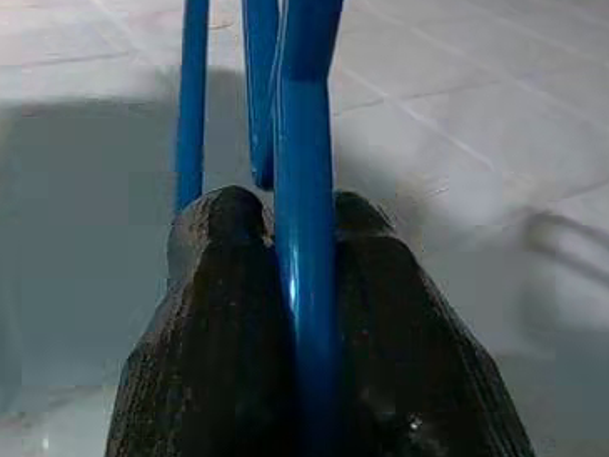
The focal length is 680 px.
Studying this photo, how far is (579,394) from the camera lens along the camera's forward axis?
20.3 centimetres

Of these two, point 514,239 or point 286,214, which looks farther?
point 514,239

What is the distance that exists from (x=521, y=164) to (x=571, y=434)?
0.170 m

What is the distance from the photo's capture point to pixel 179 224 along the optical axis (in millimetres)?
88

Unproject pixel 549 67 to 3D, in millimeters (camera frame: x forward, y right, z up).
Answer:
(478, 167, 111)

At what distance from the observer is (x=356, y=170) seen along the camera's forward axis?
29.7 cm

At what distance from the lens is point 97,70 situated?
334mm

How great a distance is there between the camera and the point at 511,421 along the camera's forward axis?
0.065 m

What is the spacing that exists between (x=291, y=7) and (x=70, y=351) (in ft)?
0.422

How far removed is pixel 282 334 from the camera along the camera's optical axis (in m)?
0.067

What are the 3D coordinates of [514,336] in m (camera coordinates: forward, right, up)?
(0.221, 0.065, -0.033)

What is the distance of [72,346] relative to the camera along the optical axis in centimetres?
17.5

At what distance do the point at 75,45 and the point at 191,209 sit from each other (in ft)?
1.017

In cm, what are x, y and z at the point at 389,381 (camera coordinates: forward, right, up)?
(6.3, 0.7, -1.4)

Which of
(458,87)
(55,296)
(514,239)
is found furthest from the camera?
(458,87)

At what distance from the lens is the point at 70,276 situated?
198mm

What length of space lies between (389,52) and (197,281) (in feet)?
1.337

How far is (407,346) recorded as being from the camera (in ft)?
0.213

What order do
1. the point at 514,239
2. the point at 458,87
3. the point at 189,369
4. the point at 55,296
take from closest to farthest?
the point at 189,369
the point at 55,296
the point at 514,239
the point at 458,87

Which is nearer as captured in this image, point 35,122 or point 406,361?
point 406,361

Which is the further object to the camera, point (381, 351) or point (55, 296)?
point (55, 296)

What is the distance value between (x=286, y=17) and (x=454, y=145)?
274 mm

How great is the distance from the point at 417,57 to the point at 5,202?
12.07 inches
